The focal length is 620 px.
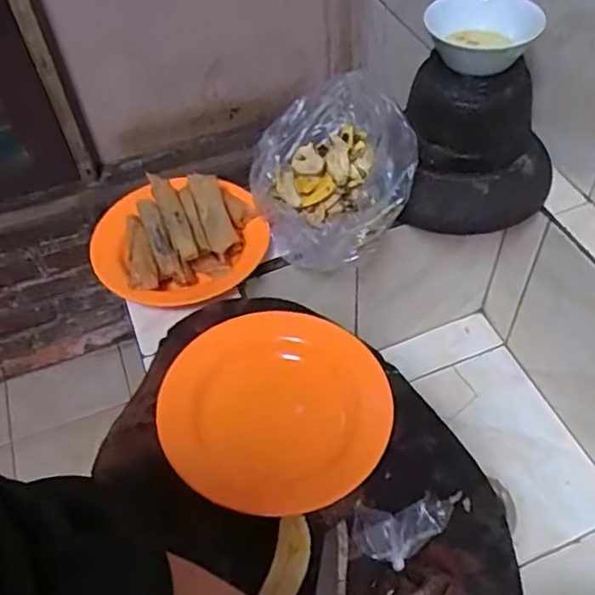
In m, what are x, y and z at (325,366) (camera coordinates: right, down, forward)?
(0.027, 0.068, 0.612)

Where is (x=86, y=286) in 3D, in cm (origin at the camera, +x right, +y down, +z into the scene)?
(-49.6, -2.7, 146.1)

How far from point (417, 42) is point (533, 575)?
966 millimetres

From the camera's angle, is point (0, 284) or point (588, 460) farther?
point (0, 284)

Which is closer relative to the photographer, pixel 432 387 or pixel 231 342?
pixel 231 342

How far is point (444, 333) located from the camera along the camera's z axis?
3.327 feet

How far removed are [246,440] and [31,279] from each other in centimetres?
100.4

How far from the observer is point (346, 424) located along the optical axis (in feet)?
1.854

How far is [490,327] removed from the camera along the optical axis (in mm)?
1021

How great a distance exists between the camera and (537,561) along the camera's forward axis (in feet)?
2.610

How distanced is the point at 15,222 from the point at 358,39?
78.9cm

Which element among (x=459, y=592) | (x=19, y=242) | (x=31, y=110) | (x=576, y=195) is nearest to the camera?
(x=459, y=592)

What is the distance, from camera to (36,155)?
125.9cm

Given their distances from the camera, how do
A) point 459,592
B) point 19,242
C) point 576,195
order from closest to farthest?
point 459,592
point 576,195
point 19,242

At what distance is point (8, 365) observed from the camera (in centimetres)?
155.3

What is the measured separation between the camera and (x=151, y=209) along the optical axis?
2.445 feet

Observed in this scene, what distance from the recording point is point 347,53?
4.132 feet

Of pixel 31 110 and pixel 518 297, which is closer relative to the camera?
pixel 518 297

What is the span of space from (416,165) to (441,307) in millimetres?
320

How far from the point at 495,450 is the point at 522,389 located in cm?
12.1

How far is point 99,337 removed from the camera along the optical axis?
159.6 centimetres

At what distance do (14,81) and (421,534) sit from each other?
106.7 centimetres

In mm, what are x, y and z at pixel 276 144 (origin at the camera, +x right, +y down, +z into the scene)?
(-27, -198, 801)
